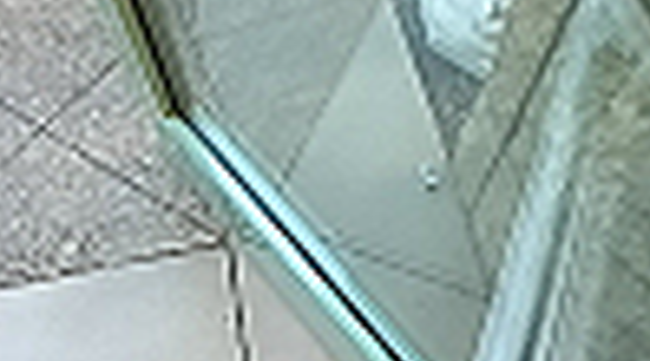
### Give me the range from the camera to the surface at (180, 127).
3.3 ft

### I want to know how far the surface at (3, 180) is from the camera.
4.6 ft

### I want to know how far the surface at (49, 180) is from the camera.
4.5 ft

